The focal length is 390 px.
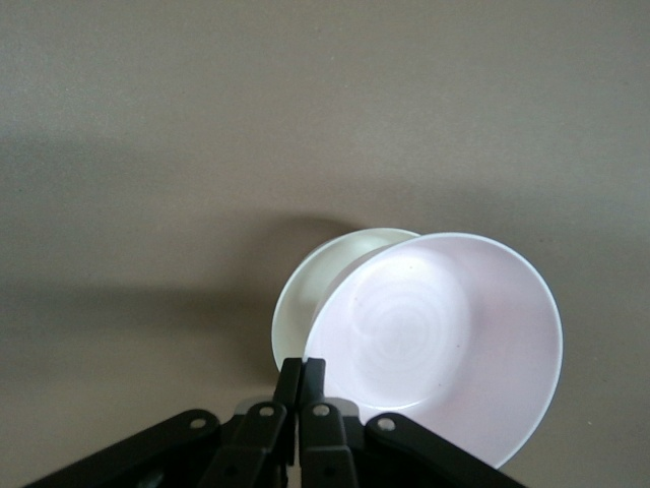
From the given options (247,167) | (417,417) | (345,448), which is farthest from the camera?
(247,167)

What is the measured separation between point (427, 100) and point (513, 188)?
8.5 cm

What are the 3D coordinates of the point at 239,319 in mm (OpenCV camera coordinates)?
(-56, 45, 246)

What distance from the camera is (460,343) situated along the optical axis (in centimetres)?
20.9

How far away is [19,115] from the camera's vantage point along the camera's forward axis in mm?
203

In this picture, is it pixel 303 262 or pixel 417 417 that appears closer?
pixel 417 417

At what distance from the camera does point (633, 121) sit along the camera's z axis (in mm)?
273

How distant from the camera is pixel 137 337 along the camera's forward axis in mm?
237

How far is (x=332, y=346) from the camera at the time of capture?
0.20 meters

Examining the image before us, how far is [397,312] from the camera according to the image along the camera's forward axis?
0.679ft

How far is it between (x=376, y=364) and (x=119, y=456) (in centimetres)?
13.8

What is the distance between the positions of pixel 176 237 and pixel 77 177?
60 millimetres

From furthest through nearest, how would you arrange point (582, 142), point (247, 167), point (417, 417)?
point (582, 142), point (247, 167), point (417, 417)

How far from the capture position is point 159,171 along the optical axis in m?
0.22

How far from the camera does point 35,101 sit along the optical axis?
0.666 feet

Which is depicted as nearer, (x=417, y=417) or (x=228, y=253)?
(x=417, y=417)

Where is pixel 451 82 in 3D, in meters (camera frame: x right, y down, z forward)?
(0.076, -0.102, 0.242)

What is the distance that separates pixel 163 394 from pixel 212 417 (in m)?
0.16

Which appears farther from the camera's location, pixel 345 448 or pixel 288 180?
pixel 288 180

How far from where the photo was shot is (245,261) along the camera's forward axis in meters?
0.24

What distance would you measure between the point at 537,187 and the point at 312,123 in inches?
6.33

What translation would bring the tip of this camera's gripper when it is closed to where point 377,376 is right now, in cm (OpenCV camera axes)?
(3.7, 0.6, 4.6)

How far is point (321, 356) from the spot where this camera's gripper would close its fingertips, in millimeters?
37

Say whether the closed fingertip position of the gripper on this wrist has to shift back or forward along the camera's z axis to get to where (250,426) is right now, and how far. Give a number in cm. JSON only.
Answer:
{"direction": "back", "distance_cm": 5.5}

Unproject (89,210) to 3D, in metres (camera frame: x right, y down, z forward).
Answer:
(-0.133, -0.021, 0.218)

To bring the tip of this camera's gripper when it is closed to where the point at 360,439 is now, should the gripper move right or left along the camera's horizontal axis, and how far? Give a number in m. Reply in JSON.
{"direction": "right", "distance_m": 0.019}

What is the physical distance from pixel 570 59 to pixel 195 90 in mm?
237
